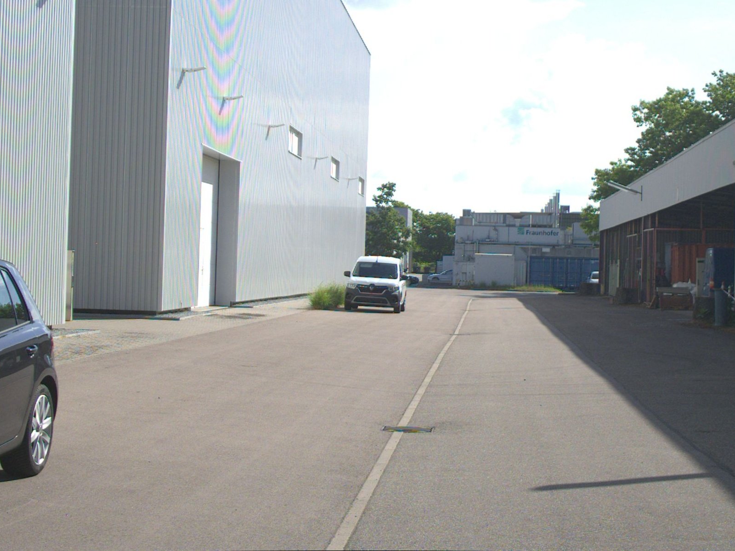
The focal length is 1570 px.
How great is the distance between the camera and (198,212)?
39.0 meters

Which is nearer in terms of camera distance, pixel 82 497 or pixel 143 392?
pixel 82 497

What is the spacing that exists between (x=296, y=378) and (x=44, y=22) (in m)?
8.57

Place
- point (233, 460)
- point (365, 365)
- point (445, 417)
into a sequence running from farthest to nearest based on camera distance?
1. point (365, 365)
2. point (445, 417)
3. point (233, 460)

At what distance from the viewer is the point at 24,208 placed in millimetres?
24820

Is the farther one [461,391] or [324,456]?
[461,391]

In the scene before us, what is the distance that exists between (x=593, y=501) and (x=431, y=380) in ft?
37.2

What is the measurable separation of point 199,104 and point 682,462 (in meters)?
27.8

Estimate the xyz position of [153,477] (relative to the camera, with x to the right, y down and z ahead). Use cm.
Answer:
(-152, 142, 1112)

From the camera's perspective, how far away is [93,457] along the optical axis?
1194 centimetres

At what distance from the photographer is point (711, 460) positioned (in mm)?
12281

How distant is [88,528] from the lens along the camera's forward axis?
8.99m

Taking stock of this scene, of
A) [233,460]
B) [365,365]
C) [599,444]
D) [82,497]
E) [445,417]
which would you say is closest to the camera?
[82,497]

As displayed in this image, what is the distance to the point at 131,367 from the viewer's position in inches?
810

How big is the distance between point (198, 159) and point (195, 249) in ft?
7.29

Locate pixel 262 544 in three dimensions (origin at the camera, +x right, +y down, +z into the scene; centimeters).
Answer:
(-60, 152, 895)

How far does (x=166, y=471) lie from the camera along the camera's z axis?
37.6 ft

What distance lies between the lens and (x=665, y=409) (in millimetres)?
16873

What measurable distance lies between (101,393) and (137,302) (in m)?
20.1

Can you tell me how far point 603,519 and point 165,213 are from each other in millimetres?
28007

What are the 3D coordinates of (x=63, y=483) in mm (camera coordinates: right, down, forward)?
(-2062, 1400, 10635)

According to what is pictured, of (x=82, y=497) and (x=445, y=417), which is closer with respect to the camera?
(x=82, y=497)

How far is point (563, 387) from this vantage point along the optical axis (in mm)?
20139
